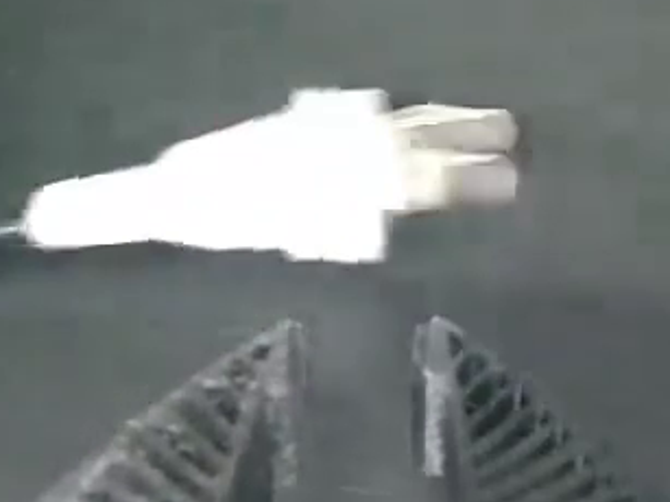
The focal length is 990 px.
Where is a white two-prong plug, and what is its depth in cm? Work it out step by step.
Location: (308, 180)
Opposite edges: (92, 176), (516, 176)
Size in pixels = 516 - 92 = 424 px
Real size ~ 5.7 cm
Distance = focal length * real size / size in pixels = 990 * 5.7 / 424 = 13.3 cm
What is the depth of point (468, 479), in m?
0.101
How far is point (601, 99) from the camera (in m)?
0.133
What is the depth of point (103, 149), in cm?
13.4
